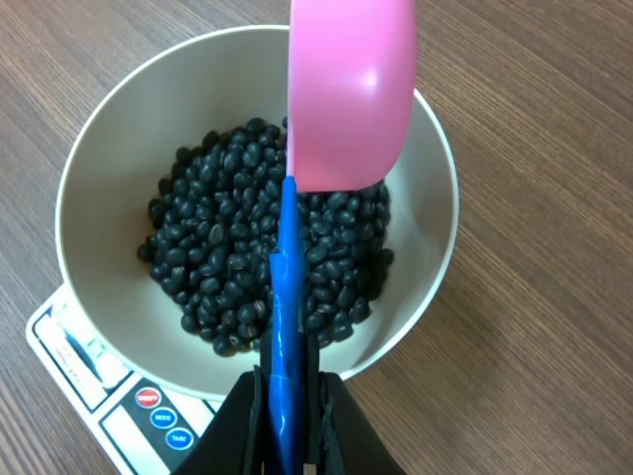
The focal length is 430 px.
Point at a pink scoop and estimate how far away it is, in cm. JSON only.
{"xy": [354, 34], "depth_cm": 10.4}
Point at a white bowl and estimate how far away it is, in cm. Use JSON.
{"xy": [212, 83], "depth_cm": 22.3}
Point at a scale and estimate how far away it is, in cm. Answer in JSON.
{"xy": [145, 421], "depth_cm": 23.4}
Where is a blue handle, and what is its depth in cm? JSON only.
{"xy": [286, 261], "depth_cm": 9.6}
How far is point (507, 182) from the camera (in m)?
0.274
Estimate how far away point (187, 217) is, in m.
0.224
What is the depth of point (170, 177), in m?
0.244
